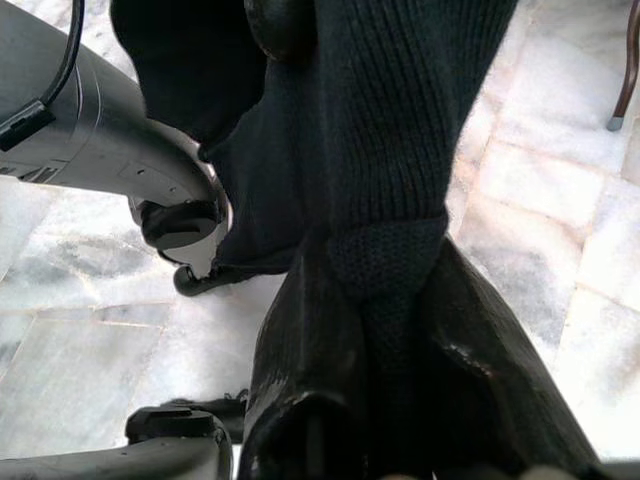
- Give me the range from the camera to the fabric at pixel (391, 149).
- Approximately 6.0 cm.
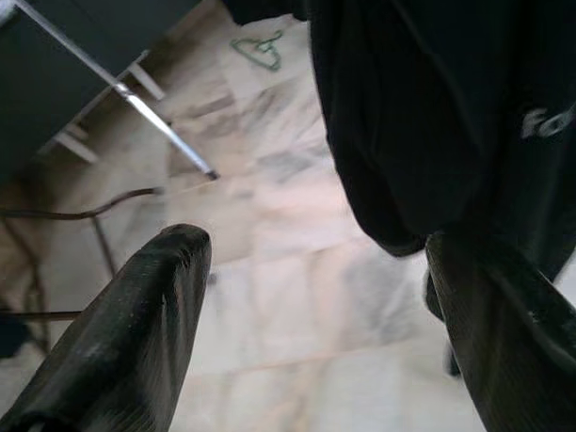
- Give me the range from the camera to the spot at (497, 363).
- Approximately 6.8 cm.
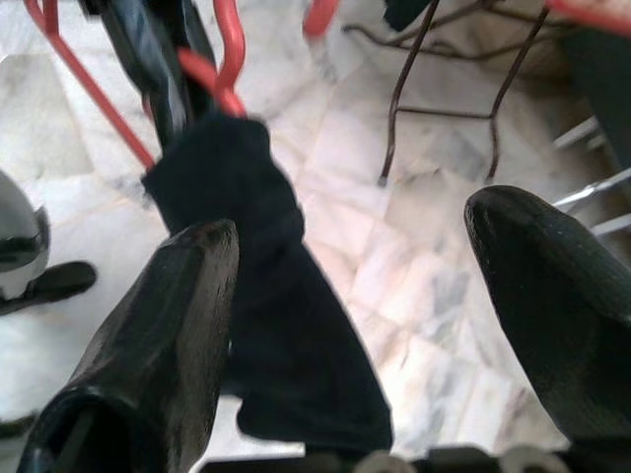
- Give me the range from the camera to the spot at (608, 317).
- Approximately 5.9 cm.
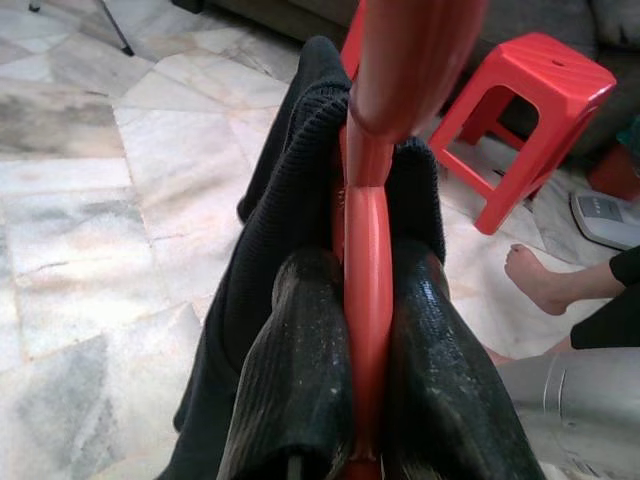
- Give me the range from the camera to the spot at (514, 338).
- Approximately 101.2 cm.
